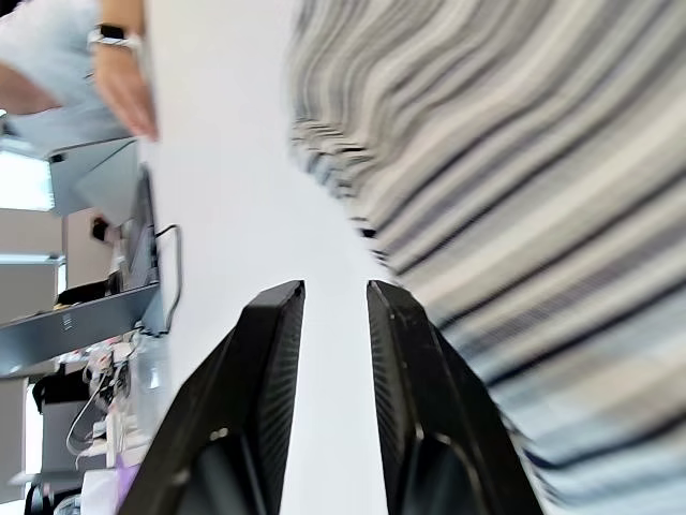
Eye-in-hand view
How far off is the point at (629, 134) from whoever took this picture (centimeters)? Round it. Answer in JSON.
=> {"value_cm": 9}
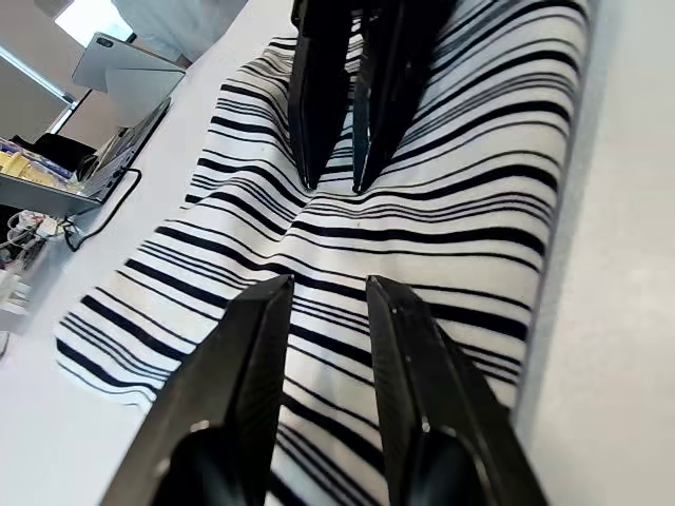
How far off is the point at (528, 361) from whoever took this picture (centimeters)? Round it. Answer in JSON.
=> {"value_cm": 8}
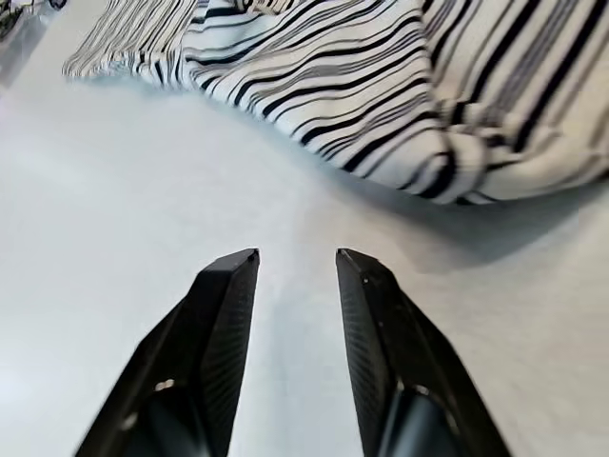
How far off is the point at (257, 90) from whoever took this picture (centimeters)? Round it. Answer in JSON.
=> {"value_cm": 15}
